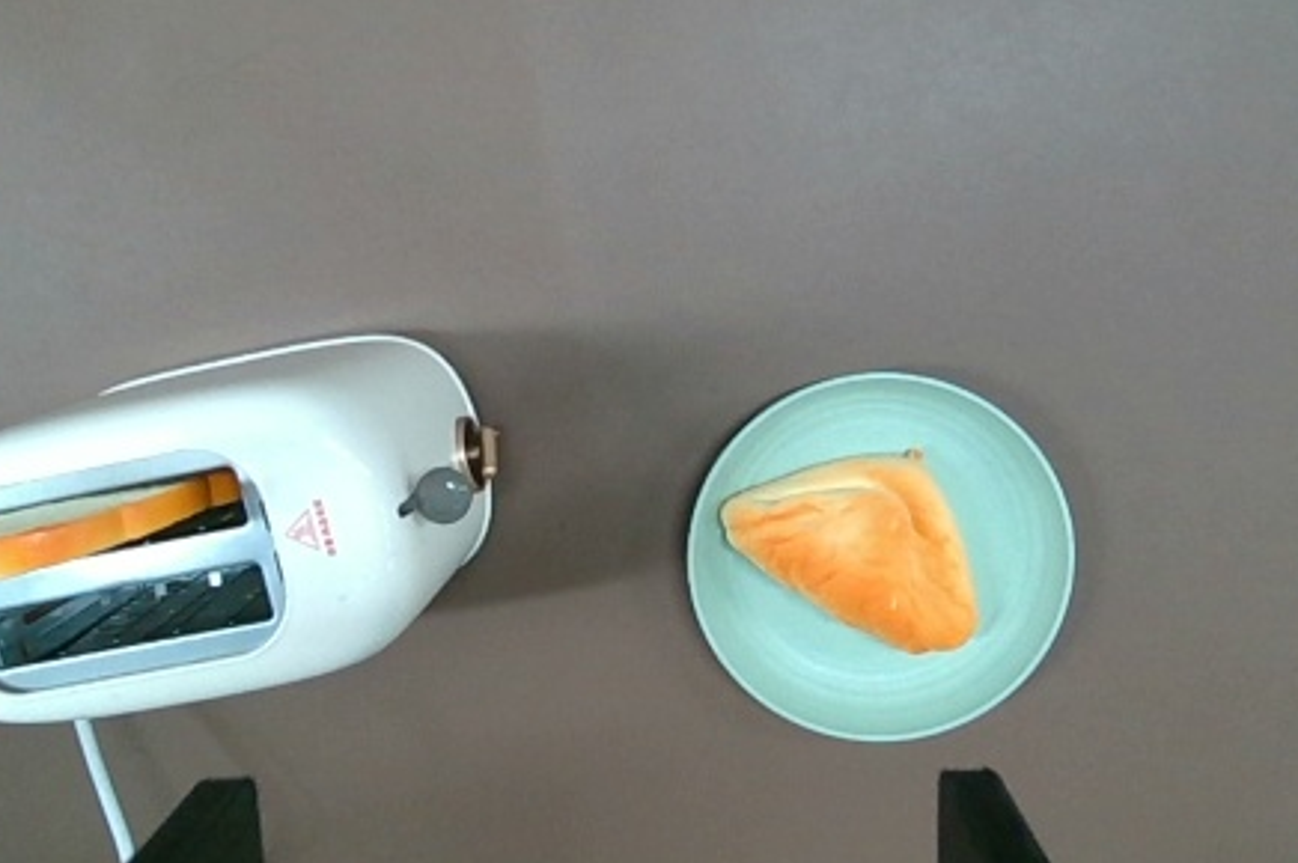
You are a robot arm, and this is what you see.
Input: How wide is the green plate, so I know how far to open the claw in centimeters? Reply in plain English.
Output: My estimate is 20.0 centimeters.
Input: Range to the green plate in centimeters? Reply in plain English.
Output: That's 62.4 centimeters.
